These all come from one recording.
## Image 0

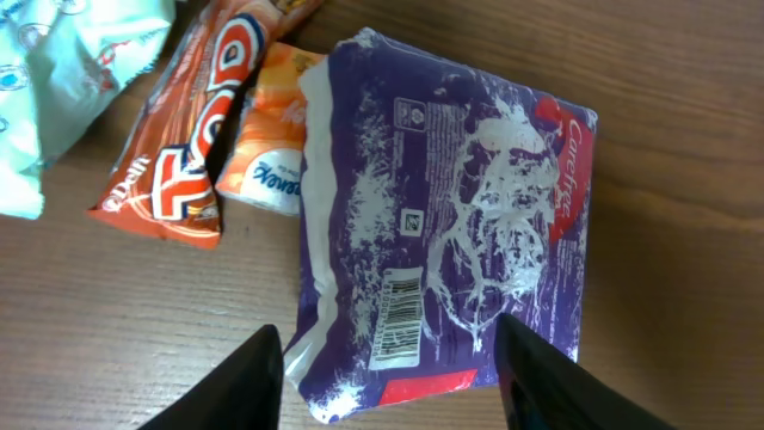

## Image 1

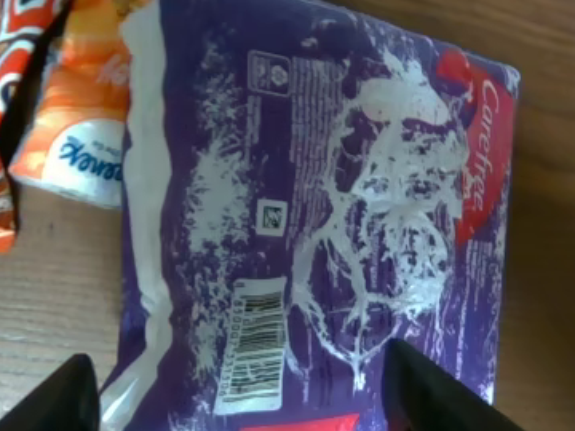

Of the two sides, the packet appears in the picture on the left.
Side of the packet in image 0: left.
